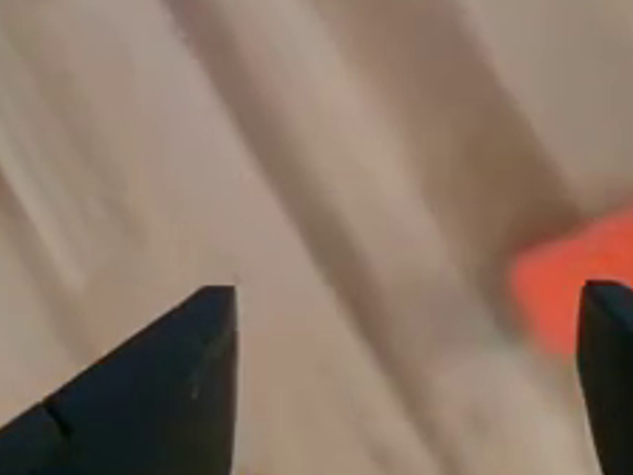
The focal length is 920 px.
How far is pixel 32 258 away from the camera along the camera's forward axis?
1.151 ft

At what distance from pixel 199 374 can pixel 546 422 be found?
9.80 inches

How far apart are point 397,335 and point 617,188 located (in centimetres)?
8.9

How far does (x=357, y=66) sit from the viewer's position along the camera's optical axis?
314mm

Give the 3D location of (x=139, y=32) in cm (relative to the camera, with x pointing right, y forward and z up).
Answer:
(-6.4, 33.1, 7.5)

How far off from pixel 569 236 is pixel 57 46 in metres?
0.197

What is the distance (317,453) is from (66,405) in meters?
0.265

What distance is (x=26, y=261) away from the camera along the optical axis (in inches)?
13.84

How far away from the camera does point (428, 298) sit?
31.8cm

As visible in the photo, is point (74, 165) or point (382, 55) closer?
point (382, 55)

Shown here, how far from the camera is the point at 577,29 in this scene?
0.295 meters

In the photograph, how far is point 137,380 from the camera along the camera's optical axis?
81 mm

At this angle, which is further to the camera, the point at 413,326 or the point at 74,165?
the point at 74,165

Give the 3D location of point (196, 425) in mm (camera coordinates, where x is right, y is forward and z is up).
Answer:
(-11, 86, -17)

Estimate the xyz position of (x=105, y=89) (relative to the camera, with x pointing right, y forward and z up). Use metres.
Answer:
(-0.077, 0.336, 0.055)

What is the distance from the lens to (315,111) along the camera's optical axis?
319 mm

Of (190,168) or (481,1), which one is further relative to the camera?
(190,168)

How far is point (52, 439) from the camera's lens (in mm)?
71

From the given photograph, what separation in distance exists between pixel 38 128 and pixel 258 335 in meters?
0.114

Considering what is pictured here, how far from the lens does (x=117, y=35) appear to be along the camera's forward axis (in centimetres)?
33.3

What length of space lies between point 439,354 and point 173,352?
0.239 m
